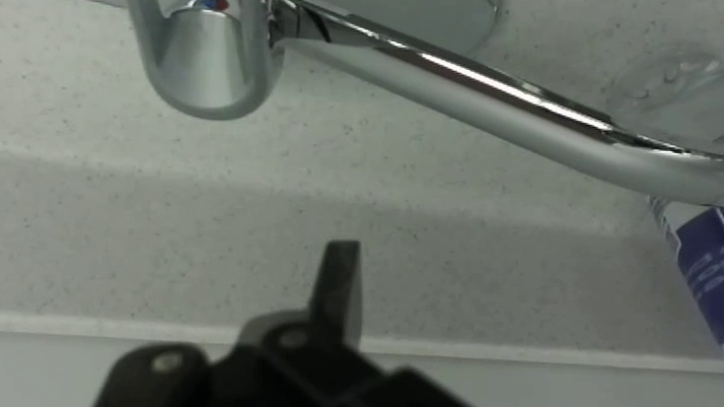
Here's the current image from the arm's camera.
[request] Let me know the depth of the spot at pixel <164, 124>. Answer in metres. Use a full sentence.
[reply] From the viewpoint of this photo, the spot at pixel <164, 124> is 0.389 m away.
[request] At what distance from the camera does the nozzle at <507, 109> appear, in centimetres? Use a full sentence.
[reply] The range from the camera to the nozzle at <507, 109> is 25.8 cm.
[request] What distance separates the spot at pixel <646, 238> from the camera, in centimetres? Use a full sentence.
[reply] Relative to the camera, the spot at pixel <646, 238> sits at a depth of 50.2 cm.
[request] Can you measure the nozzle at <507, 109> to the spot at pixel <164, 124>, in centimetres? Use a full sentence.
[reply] The direct distance between the nozzle at <507, 109> and the spot at pixel <164, 124> works out to 20.5 cm.
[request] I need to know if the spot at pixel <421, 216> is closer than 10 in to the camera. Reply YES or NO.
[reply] NO.
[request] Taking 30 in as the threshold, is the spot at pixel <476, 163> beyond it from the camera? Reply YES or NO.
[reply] NO.
